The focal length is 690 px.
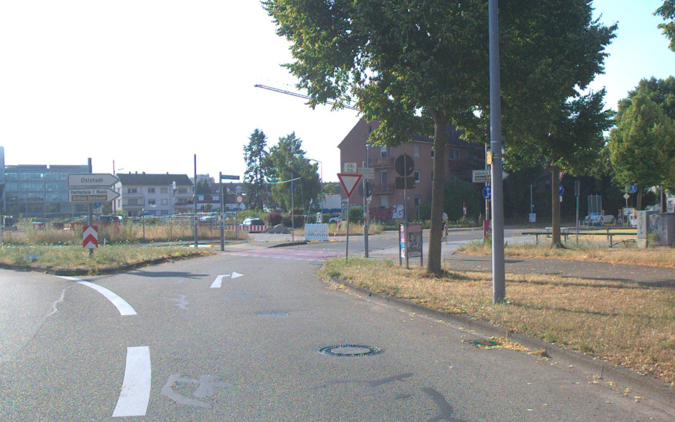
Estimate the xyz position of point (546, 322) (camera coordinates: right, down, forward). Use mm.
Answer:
(2642, 1347, 8686)

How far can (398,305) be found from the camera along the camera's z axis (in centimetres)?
1196

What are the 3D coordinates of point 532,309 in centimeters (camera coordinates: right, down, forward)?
(293, 141, 1033)

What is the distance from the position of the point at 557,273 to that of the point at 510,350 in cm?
875

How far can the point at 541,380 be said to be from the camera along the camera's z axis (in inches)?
253

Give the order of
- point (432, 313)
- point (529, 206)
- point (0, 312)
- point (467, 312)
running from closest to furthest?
1. point (467, 312)
2. point (432, 313)
3. point (0, 312)
4. point (529, 206)

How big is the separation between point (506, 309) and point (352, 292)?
474 centimetres

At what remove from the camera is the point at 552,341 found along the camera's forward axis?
7776mm

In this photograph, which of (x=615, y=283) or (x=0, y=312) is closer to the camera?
(x=0, y=312)

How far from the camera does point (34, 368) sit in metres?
7.07

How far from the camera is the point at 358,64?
16261mm

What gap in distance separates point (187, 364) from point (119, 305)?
224 inches

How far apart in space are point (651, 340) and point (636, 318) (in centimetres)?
95

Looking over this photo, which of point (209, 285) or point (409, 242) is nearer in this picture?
point (209, 285)

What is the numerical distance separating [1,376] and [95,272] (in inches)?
525

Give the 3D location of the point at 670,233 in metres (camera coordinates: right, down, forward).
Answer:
(12.12, 0.76, 25.03)

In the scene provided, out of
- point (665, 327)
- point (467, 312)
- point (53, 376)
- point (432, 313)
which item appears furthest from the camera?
point (432, 313)

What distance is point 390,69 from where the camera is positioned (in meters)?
13.7

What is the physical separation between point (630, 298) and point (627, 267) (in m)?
6.52

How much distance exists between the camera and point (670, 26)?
7461 millimetres

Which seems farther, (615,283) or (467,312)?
(615,283)

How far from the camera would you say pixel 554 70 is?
45.1 feet

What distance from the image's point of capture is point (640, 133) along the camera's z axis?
58764 mm
